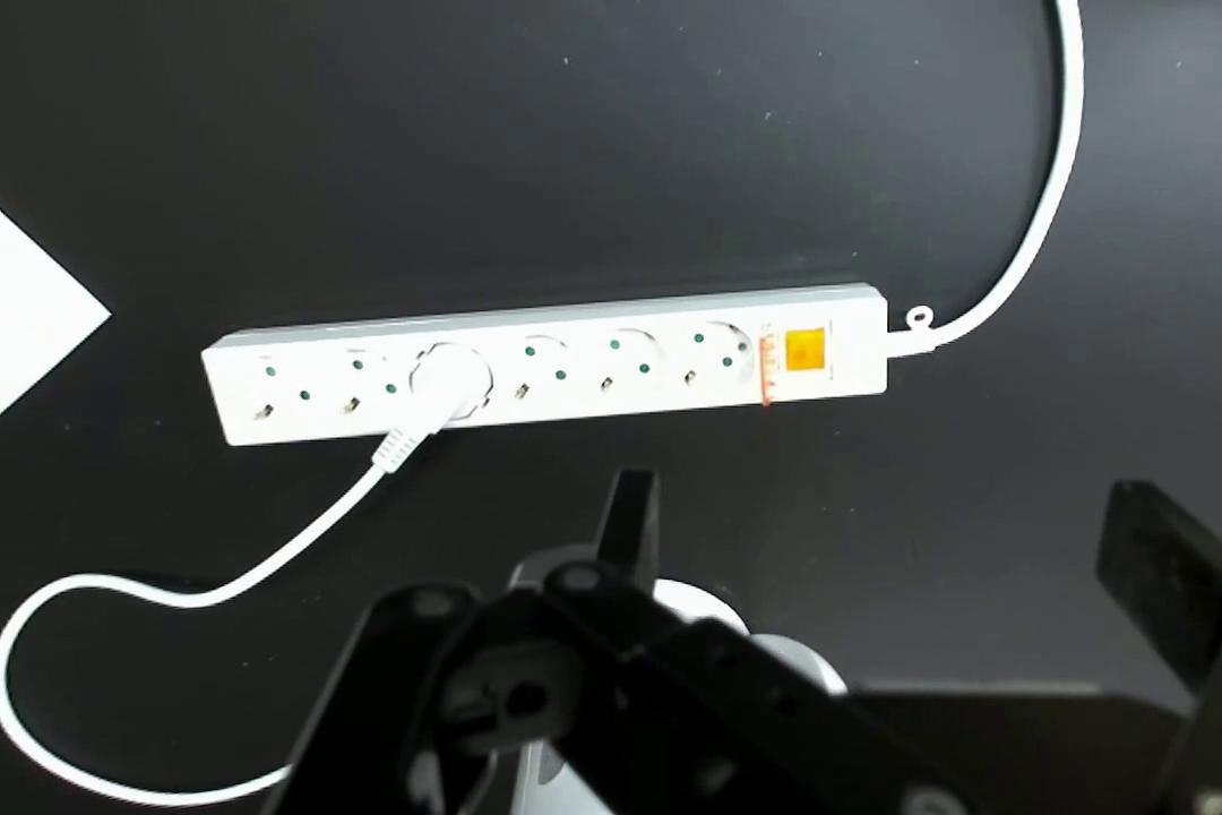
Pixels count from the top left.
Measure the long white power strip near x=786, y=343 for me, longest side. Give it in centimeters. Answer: The real-world length of the long white power strip near x=786, y=343 comes to approximately 32.2 cm.
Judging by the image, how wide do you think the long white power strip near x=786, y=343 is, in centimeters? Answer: Width-wise, the long white power strip near x=786, y=343 comes in at 5.4 cm.
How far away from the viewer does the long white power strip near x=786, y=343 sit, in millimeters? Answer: The long white power strip near x=786, y=343 has a depth from the camera of 406 mm.
